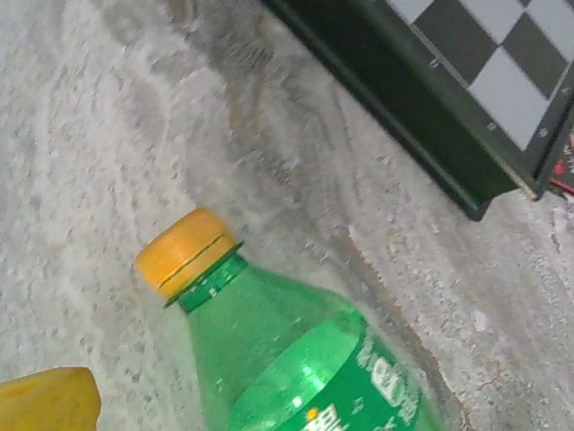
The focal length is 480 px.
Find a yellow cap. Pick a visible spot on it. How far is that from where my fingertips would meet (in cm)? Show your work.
Where the fingertips would meet: pixel (335, 391), depth ≈ 9.3 cm
Yellow cap: pixel (184, 252), depth ≈ 14.3 cm
Forward = object depth - fingertip depth = 14.3 - 9.3 = 5.0 cm
Right of the fingertips ≈ -4.4 cm
Down from the fingertips ≈ -2.3 cm
Total distance = √(forward² + right² + down²) = √(5.0² + (-4.4)² + (-2.3)²) = 7.0 cm
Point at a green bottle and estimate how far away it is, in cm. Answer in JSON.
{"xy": [310, 400], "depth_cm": 13.3}
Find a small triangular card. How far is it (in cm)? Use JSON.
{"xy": [572, 178], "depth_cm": 29.9}
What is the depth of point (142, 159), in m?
0.188
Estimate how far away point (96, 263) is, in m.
0.171
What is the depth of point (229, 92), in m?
0.213
